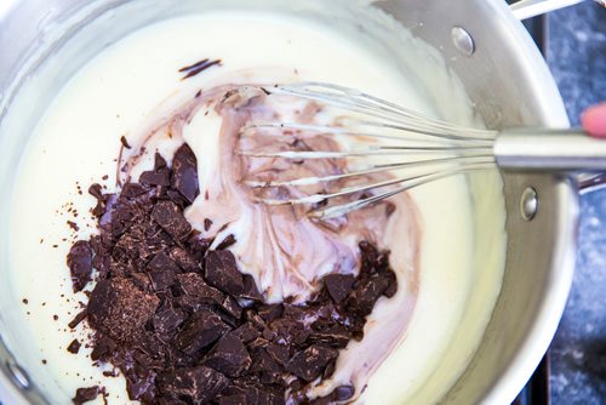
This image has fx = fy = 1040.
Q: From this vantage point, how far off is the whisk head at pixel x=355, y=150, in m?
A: Estimated at 0.454 meters.
